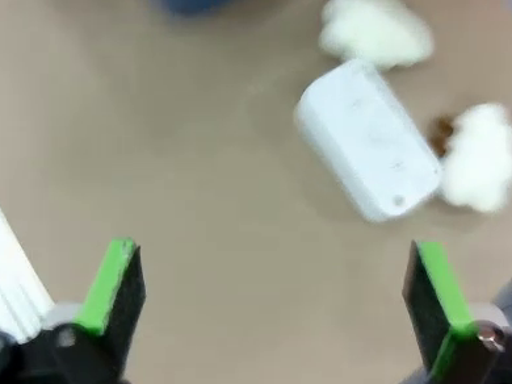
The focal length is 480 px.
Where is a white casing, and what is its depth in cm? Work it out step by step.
Location: (353, 121)
Edge pixels: (322, 77), (414, 208)
Span in the image = √((414 − 322)² + (208 − 77)²) = 160 px
True span ≈ 13.6 cm
Depth = focal length × true span / span in the image = 480 × 13.6 / 160 = 40.8 cm
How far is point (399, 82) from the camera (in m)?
0.46
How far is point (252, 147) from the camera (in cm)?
42.9
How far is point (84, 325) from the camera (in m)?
0.09
